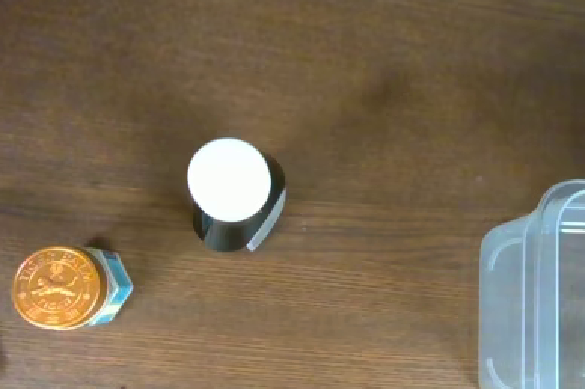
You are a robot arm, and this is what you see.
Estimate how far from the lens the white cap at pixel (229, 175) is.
182 millimeters
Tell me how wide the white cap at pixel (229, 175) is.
30 millimeters
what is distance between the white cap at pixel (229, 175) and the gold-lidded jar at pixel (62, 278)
107 millimeters
